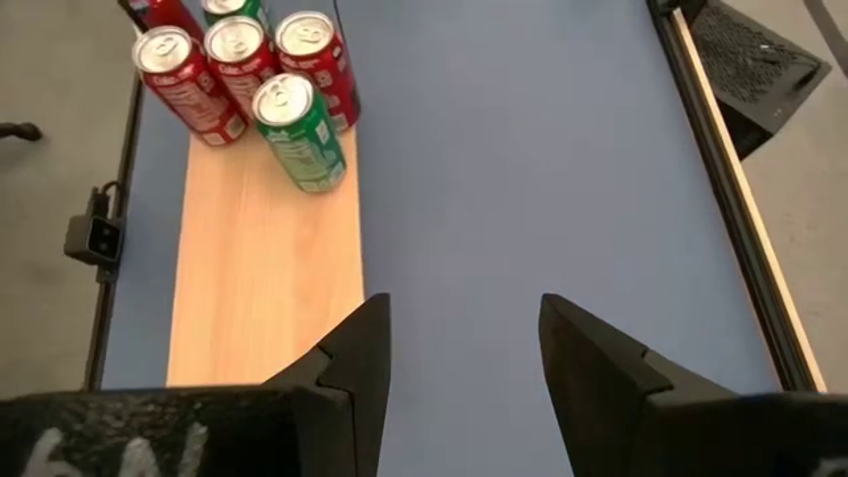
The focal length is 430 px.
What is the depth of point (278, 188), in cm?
48.1
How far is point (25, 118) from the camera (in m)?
1.516
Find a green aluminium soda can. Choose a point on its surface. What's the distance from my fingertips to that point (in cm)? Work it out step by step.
Where the fingertips would meet: pixel (473, 315), depth: about 10.9 cm
Green aluminium soda can: pixel (289, 107), depth: about 37.0 cm
Ahead = object depth - fingertip depth = 37.0 - 10.9 = 26.1 cm
Right of the fingertips: about -13.3 cm
Down from the fingertips: about -13.4 cm
Total distance = sqrt(ahead^2 + right^2 + down^2) = sqrt(26.1^2 + (-13.3)^2 + (-13.4)^2) = 32.2 cm
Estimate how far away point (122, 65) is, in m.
1.588
